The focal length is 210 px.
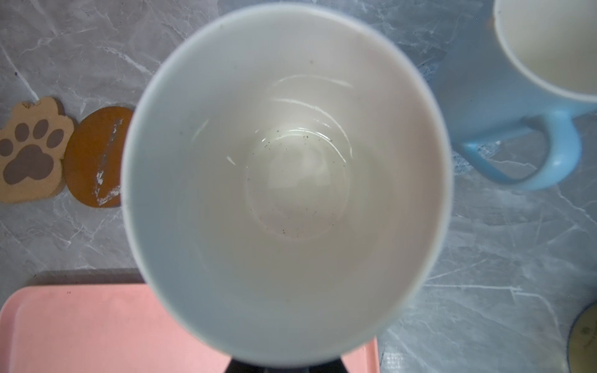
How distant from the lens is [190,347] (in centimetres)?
20.3

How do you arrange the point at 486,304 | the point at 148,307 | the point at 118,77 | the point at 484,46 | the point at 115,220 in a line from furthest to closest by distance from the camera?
the point at 118,77 > the point at 115,220 > the point at 148,307 > the point at 486,304 > the point at 484,46

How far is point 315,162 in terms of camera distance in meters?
0.130

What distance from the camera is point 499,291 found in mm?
184

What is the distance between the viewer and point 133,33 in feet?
0.886

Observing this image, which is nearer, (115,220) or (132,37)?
(115,220)

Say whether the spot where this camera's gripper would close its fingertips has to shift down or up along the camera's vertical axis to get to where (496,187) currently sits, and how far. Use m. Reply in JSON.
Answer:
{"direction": "up", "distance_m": 0.044}

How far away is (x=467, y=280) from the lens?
18.7 cm

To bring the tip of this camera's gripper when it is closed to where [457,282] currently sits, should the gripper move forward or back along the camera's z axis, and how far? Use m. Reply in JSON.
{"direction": "forward", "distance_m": 0.094}

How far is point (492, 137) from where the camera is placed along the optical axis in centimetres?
15.0

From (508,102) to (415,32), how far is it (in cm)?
15.7

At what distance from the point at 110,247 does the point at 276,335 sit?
0.259 metres

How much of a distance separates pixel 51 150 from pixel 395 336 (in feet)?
1.375

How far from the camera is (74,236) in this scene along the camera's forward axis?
0.238 m

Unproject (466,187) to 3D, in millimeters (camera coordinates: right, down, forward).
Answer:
(167, 6, 199)

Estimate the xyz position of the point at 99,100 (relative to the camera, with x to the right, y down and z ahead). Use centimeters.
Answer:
(-23.9, -9.3, 26.1)

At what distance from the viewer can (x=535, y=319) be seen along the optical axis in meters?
0.178

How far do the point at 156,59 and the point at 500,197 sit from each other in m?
0.399

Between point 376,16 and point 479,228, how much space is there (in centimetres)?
23.1

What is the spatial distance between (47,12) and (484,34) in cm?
50.1

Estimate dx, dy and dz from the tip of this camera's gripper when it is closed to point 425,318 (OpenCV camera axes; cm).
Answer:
(12.1, 6.5, 9.2)

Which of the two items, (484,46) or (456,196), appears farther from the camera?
(456,196)

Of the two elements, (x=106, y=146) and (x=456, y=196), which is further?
(x=106, y=146)

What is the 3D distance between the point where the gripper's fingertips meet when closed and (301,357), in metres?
0.042

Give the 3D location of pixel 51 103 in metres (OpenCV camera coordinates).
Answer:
(-0.298, -0.089, 0.260)

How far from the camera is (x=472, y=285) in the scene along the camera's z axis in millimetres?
186

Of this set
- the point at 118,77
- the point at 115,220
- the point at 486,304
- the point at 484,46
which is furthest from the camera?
the point at 118,77
